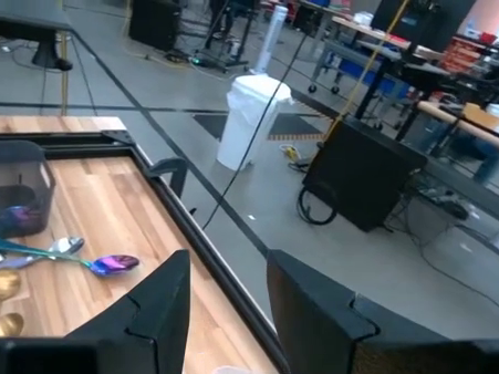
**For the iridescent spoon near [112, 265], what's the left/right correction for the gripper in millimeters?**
135 mm left

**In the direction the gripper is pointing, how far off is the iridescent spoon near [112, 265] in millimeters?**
342 mm

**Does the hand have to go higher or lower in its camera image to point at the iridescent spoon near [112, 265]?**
down

